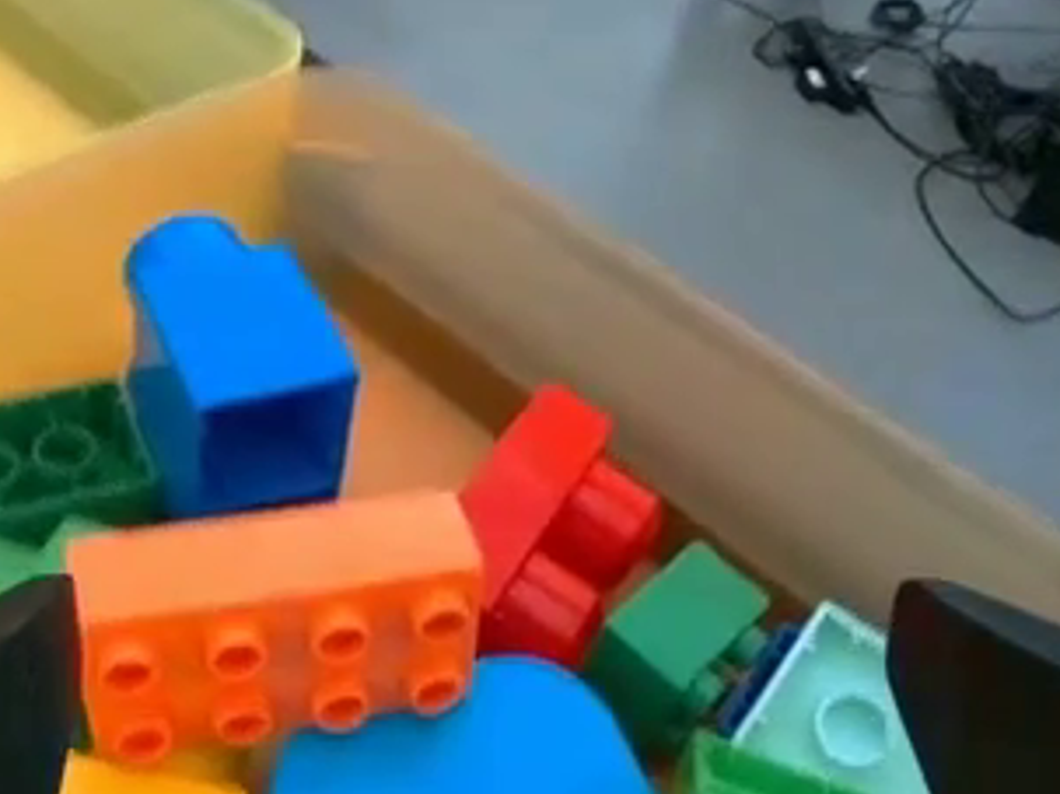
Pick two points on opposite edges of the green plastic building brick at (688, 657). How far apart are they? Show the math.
Physical span ≈ 2.5 cm
Edges: (628, 602), (726, 692)
Apparent span = sqrt((726 - 628)^2 + (692 - 602)^2) = 133 px
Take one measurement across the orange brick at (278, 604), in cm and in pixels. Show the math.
Physical span ≈ 3.5 cm
Edges: (266, 515), (296, 726)
Apparent span = sqrt((296 - 266)^2 + (726 - 515)^2) = 213 px
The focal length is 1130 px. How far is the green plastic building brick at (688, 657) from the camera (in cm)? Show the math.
Depth = focal length * physical span / apparent span = 1130 * 2.5 / 133 = 21.2 cm
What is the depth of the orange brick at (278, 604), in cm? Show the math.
Depth = focal length * physical span / apparent span = 1130 * 3.5 / 213 = 18.6 cm
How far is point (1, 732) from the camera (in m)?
0.087
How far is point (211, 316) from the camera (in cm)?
21.4
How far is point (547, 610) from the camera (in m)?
0.225
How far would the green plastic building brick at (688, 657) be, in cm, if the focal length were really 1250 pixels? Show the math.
Depth = focal length * physical span / apparent span = 1250 * 2.5 / 133 = 23.5 cm
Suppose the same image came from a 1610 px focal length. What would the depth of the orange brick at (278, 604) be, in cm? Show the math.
Depth = focal length * physical span / apparent span = 1610 * 3.5 / 213 = 26.5 cm
